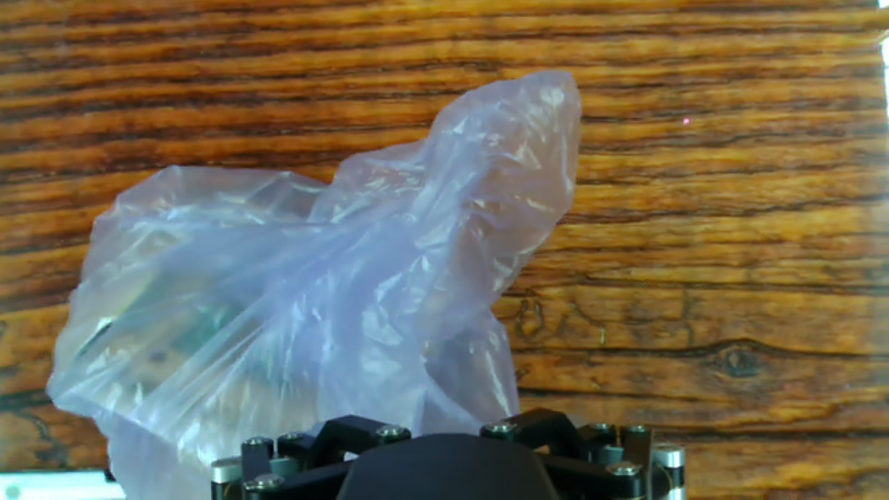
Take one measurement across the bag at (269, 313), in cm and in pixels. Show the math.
Actual size ≈ 23.8 cm
Opposite edges: (55, 369), (540, 243)
Apparent size = √((540 − 55)² + (369 − 243)²) = 501 px
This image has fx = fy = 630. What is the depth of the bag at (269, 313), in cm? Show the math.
Depth = focal length × actual size / apparent size = 630 × 23.8 / 501 = 29.9 cm
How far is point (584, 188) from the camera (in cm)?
41.6
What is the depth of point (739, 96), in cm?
41.8
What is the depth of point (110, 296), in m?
0.304
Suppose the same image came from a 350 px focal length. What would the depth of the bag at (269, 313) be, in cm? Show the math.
Depth = focal length × actual size / apparent size = 350 × 23.8 / 501 = 16.6 cm
